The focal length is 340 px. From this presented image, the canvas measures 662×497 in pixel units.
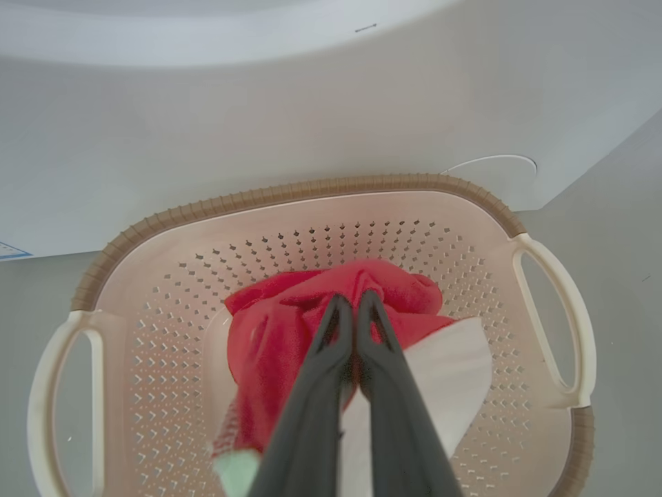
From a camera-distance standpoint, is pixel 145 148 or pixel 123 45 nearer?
pixel 123 45

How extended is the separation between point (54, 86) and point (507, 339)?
287mm

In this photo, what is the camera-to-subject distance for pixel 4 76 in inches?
6.72

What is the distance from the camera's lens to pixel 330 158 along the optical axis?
0.261 metres

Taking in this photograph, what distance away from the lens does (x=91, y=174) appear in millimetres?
250

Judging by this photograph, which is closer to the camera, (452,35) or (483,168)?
(452,35)

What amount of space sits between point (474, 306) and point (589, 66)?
0.171 meters

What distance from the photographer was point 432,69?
0.192m

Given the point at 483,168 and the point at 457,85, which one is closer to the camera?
the point at 457,85

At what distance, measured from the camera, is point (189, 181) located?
0.880ft

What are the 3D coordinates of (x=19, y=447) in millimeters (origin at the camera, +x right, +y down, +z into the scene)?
(-279, 178, 303)

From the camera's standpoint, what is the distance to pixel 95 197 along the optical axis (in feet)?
0.904

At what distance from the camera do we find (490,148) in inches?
10.68

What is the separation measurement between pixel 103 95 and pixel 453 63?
191 millimetres

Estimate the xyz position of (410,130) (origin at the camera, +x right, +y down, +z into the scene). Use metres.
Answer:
(0.057, -0.084, 0.240)

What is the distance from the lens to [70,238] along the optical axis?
336 mm

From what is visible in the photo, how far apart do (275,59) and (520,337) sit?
21.0 cm

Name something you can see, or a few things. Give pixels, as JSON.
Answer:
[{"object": "basket", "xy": [312, 188]}, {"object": "red-and-white clothes", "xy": [269, 337]}]
